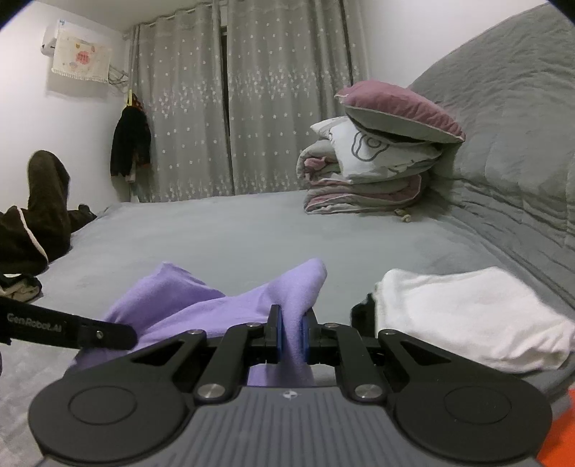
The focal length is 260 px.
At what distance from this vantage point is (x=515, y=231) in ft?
1.413

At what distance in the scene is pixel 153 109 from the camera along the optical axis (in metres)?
2.285

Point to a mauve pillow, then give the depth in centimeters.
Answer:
(399, 108), 67.2 centimeters

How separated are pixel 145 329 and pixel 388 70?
239.6 cm

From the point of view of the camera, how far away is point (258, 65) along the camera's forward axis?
214.0 centimetres

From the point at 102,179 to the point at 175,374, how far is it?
111.84 inches

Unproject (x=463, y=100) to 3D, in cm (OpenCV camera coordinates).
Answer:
(59.1, -51.1, 66.4)

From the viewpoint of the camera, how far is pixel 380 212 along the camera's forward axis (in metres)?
0.947

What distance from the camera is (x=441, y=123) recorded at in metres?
0.665

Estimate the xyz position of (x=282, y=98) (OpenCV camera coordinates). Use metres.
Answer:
(-0.063, -1.437, 2.246)

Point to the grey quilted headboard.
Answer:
(510, 119)

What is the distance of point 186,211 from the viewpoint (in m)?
1.274

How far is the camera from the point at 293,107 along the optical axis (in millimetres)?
2272

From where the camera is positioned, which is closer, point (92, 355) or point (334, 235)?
point (92, 355)

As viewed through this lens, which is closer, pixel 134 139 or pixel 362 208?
pixel 362 208

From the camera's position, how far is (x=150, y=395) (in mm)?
50

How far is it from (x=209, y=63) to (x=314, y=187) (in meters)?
2.158

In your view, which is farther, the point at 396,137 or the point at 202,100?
the point at 202,100

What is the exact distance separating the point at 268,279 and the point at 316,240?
0.241m
